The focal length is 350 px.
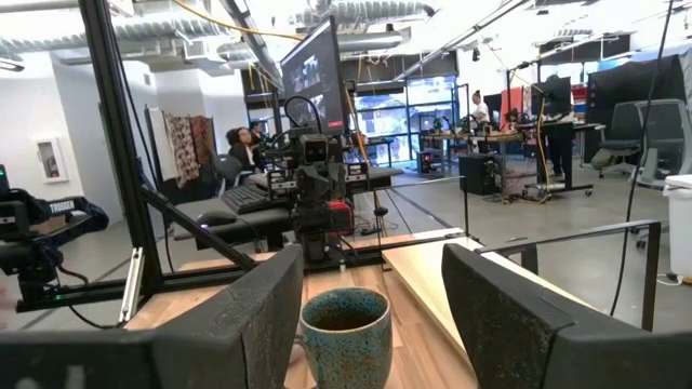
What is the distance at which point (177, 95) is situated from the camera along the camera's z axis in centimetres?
489.3

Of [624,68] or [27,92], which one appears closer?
[27,92]

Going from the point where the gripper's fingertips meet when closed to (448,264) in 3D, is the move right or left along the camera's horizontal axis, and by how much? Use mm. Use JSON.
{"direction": "right", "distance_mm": 20}

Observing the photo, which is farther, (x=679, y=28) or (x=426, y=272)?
(x=679, y=28)

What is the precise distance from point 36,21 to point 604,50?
7.30m

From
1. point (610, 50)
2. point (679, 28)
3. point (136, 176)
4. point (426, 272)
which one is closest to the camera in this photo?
point (426, 272)

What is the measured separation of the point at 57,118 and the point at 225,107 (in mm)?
1989

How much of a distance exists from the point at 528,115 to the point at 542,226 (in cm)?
176.9

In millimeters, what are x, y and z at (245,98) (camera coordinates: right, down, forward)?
(-1457, -1471, 5252)

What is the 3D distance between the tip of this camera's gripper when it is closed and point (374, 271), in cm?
67.0

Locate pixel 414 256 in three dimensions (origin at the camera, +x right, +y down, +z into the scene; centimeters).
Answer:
(14.3, 12.0, 70.3)

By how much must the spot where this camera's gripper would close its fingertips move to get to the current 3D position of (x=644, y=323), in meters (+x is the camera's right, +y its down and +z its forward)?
(0.327, 0.123, 0.279)

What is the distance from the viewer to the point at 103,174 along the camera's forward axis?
451.1 centimetres

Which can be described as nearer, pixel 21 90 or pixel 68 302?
pixel 68 302

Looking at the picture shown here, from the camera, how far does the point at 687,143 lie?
8.259ft

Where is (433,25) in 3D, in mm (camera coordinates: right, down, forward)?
(1282, -2446, 4970)

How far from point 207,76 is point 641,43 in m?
6.24

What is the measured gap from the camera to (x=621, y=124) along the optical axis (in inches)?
176.59

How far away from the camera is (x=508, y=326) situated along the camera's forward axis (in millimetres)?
71

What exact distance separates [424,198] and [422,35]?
2419mm

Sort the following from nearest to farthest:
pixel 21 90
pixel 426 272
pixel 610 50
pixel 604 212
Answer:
pixel 426 272 < pixel 604 212 < pixel 21 90 < pixel 610 50

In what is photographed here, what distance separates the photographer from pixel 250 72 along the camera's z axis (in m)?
5.16

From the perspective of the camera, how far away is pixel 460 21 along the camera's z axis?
4.82m

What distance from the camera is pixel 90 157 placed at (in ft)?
14.31

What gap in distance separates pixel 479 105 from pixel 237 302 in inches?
217.55

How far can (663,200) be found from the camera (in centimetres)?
348.0

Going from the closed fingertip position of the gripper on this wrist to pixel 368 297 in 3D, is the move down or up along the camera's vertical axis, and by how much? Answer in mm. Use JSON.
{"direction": "down", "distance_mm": 103}
